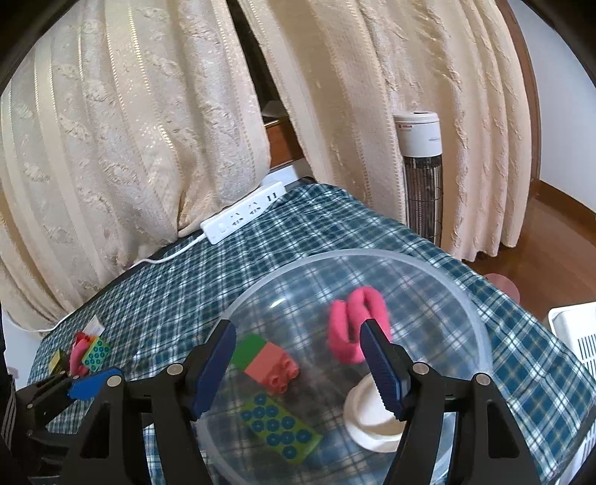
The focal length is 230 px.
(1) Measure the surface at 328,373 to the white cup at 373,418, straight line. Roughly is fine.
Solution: The actual distance between the surface at 328,373 and the white cup at 373,418 is close to 6cm.
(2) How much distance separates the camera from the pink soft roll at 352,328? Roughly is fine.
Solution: In camera coordinates, the pink soft roll at 352,328 has a depth of 17cm.
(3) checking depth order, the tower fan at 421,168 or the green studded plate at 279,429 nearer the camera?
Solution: Comparing the tower fan at 421,168 with the green studded plate at 279,429, the nearer to the camera is the green studded plate.
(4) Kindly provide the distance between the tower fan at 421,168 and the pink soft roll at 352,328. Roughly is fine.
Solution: From the tower fan at 421,168 to the pink soft roll at 352,328 it is 47cm.
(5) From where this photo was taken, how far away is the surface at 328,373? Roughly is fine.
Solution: Seen from the camera, the surface at 328,373 lies at a depth of 17cm.
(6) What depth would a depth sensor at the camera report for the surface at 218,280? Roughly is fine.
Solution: Measured from the camera, the surface at 218,280 is 32cm away.
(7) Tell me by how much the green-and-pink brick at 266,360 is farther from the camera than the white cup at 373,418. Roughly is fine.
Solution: Subtracting the depth of the white cup at 373,418 from that of the green-and-pink brick at 266,360 gives 5cm.
